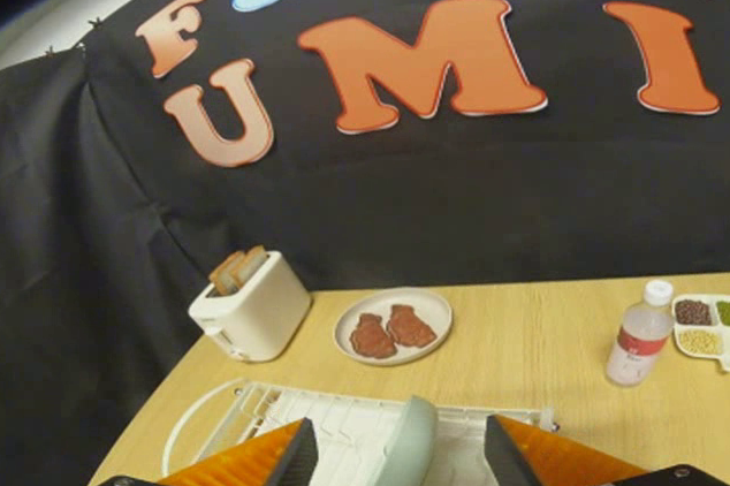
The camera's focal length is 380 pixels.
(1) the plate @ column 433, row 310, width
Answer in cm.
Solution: 20.0 cm
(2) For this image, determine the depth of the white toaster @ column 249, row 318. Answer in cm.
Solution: 59.4 cm
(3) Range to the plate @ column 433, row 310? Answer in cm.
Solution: 62.0 cm
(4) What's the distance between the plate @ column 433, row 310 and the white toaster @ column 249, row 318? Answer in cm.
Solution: 30.6 cm
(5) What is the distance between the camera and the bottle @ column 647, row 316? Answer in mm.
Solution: 323 mm
